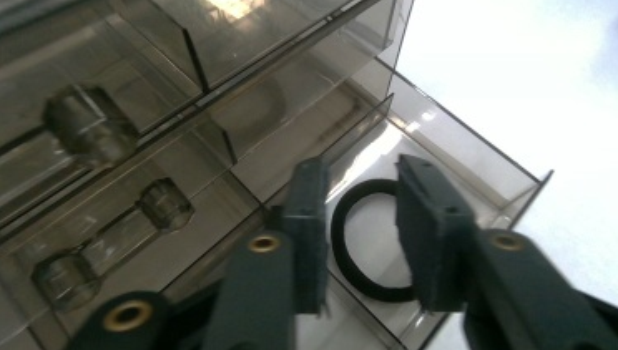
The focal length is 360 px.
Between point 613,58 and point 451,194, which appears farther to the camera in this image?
point 613,58

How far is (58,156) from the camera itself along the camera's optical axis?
2.30 inches

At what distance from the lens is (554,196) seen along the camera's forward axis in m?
0.151

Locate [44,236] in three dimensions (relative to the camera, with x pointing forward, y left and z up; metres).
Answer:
(0.076, 0.054, -0.012)

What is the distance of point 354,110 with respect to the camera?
16.4 cm

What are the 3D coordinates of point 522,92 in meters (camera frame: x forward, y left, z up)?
(0.179, -0.110, 0.043)

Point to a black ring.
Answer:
[343, 244]

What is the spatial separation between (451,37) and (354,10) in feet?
0.382

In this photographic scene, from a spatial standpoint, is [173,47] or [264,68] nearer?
[173,47]

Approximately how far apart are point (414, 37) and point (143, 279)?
0.176 meters

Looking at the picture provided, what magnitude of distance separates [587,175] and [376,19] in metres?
0.122

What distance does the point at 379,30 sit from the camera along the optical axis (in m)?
0.125

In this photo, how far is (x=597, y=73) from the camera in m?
0.186

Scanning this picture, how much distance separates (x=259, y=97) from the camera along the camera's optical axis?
0.324ft

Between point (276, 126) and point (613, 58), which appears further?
point (613, 58)

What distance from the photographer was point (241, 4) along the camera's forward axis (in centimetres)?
7.4

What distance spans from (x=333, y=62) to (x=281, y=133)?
1.87 inches

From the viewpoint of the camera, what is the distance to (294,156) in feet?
0.496
